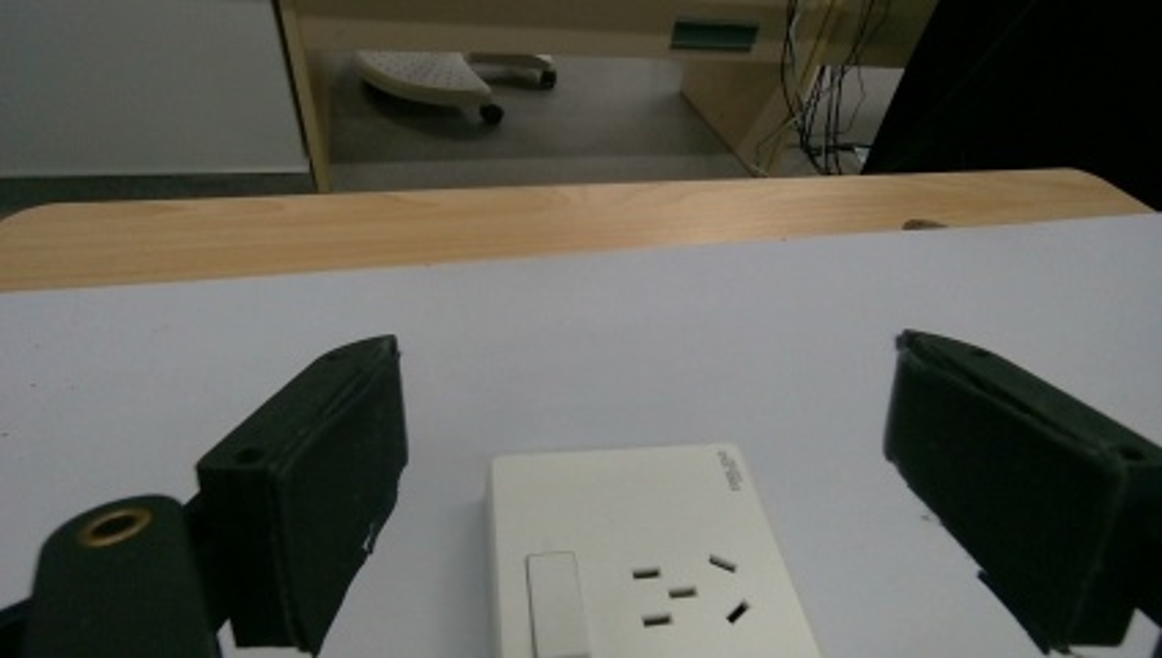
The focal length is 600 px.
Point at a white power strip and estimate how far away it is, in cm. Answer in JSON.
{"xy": [639, 568], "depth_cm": 16.9}
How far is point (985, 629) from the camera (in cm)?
19.6
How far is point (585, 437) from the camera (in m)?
0.229
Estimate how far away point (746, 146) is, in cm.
172.1
